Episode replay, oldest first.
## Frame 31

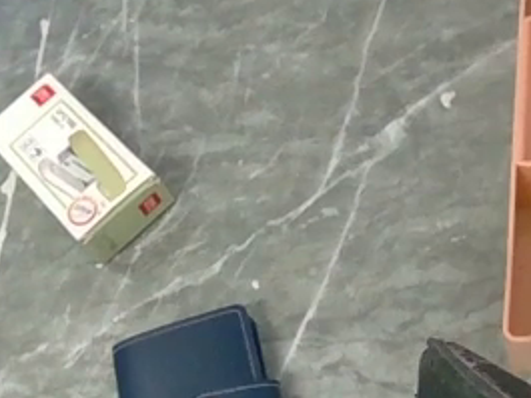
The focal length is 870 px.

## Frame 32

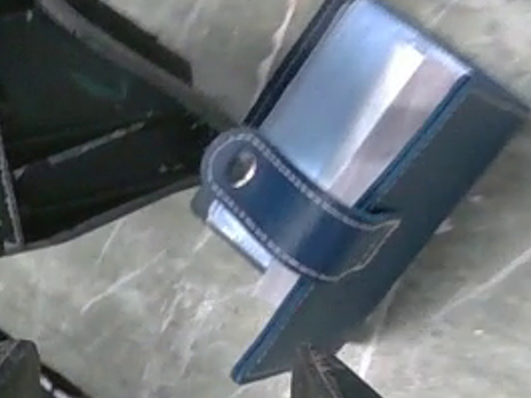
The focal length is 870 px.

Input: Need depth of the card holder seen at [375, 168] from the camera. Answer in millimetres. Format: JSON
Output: {"value_mm": 267}
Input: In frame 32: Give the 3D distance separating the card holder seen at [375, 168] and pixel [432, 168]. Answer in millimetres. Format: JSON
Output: {"value_mm": 17}
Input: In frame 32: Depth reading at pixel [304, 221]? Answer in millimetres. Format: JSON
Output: {"value_mm": 239}
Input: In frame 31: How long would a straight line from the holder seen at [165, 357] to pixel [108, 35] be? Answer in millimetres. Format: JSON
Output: {"value_mm": 235}
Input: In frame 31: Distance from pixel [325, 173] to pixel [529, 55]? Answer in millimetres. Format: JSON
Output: {"value_mm": 117}
